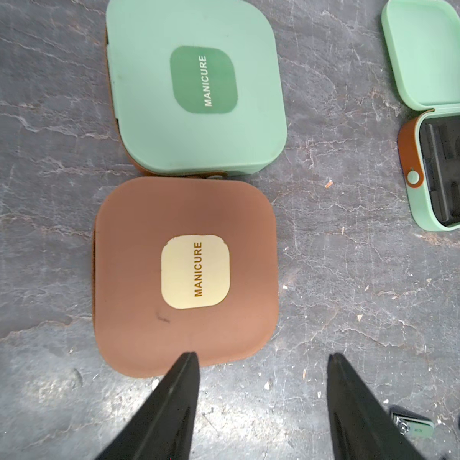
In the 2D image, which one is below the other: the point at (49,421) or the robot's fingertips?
the point at (49,421)
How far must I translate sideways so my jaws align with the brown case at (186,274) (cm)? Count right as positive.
-4.3
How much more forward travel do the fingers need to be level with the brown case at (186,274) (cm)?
6.0
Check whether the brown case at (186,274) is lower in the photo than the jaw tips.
no
